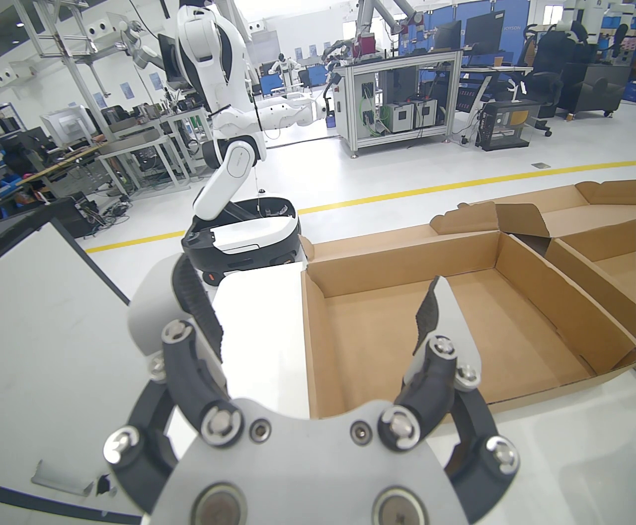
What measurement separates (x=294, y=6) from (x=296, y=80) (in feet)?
4.05

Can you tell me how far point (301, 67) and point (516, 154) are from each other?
3987 mm

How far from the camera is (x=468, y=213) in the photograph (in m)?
0.43

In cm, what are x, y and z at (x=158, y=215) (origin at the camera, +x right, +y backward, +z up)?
(-173.6, -265.6, 58.3)

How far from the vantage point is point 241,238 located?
1.31 m

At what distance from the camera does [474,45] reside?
220.9 centimetres

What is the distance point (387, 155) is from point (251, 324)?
294.4 cm

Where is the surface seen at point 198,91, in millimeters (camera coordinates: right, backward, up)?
(-439, -900, 687)

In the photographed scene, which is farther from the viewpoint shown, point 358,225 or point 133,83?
point 133,83

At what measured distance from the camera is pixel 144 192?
3332 mm

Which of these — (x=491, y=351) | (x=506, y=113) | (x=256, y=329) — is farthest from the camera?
(x=506, y=113)

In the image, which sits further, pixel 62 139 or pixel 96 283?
pixel 62 139

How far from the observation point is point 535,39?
262.9 cm

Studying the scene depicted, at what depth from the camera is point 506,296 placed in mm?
337

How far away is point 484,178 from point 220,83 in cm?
220.8

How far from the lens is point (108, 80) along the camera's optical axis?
13.152ft

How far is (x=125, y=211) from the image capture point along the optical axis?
297.4cm

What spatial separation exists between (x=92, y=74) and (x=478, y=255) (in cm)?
590.6

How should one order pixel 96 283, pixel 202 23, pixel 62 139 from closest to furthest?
pixel 96 283 < pixel 202 23 < pixel 62 139

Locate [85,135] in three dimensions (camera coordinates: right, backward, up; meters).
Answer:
(-3.077, -3.004, 1.783)

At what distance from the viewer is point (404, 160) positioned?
2587 millimetres

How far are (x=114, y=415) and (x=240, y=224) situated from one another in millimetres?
1124

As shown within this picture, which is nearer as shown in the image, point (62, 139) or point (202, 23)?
point (202, 23)
